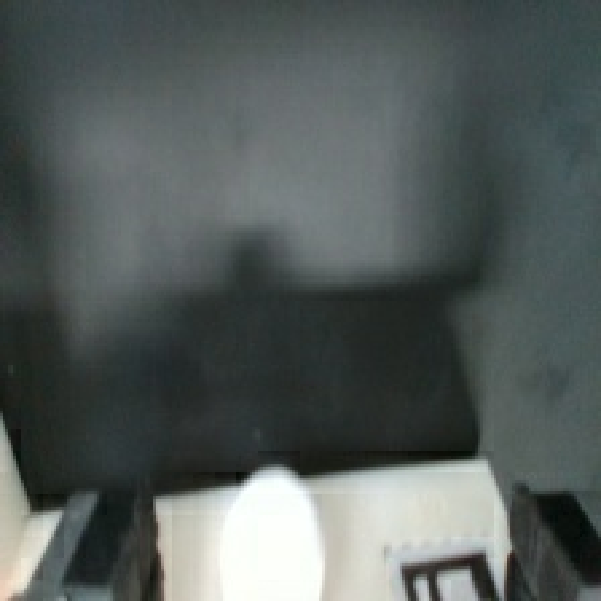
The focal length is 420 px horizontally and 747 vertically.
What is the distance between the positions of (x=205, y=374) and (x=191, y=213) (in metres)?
0.022

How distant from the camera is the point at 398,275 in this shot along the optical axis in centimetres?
9.1

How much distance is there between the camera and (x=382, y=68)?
76 millimetres

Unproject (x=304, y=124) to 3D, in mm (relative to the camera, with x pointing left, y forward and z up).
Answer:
(0, 78, 18)

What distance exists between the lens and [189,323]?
0.292 ft

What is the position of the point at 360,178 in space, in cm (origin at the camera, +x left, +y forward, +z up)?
(-1.1, 8.3, 1.3)

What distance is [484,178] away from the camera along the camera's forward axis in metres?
0.086

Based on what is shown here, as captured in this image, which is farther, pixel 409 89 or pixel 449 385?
pixel 449 385

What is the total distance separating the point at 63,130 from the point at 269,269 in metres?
0.039

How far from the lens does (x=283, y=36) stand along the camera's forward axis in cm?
7.3

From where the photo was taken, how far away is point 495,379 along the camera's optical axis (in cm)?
10.5

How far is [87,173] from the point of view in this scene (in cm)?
7.6

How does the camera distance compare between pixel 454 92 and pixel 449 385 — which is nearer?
pixel 454 92

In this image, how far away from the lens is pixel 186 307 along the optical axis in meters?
0.088

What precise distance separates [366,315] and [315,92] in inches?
1.23

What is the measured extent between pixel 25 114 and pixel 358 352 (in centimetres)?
6.9

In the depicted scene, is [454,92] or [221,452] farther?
[221,452]

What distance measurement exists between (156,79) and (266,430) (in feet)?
0.168

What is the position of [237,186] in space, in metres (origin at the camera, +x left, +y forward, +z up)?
(0.013, 0.080, 0.012)

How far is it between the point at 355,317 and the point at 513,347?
0.040 m

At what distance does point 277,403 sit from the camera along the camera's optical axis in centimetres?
9.9
